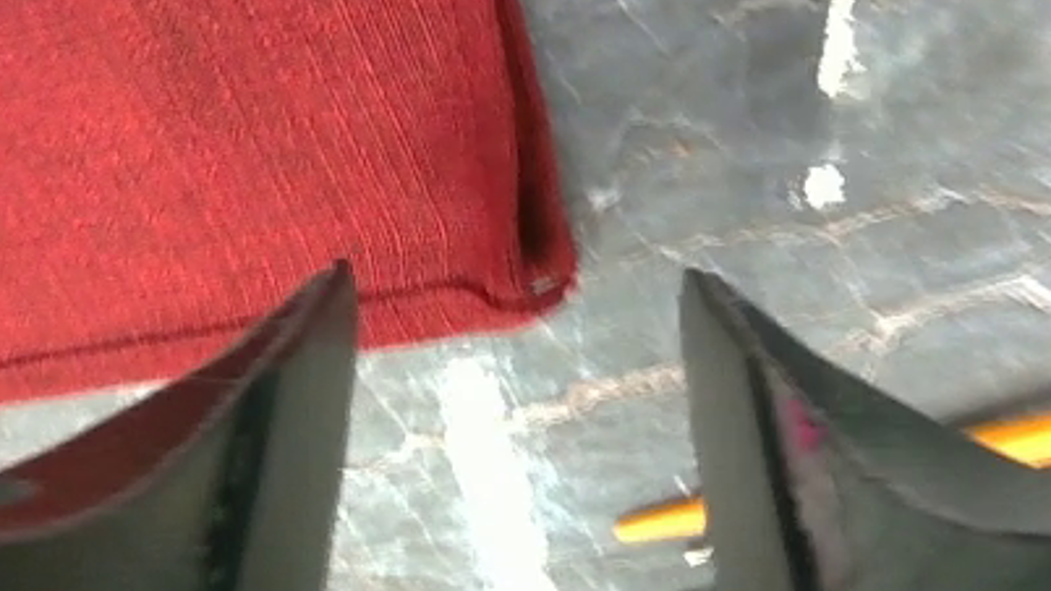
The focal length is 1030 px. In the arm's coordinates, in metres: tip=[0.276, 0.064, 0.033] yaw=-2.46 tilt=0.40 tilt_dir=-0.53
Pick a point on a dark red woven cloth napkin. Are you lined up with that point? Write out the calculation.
Dark red woven cloth napkin: pixel (108, 11)
Going straight down, the gripper lands at: (539, 211)
Error right in the image ≈ -0.070 m
Error up in the image ≈ 0.031 m
Image right, in the arm's axes = (cos(yaw), sin(yaw)) = (cos(-2.46), sin(-2.46)) = (-0.777, -0.630)
Image up, in the arm's axes = (-sin(yaw), cos(yaw)) = (0.630, -0.777)
Move = error right × image right + error up × image up = -0.070 × (-0.777, -0.630) + 0.031 × (0.630, -0.777) = (0.074, 0.020) m
New position = tip + move = (0.276, 0.064) + (0.074, 0.020) = (0.350, 0.084) m
Distance to move = √(0.074² + 0.020²) = 0.077 m
Lined up (within 0.02 m)? 0.077 ≥ 0.02, so no
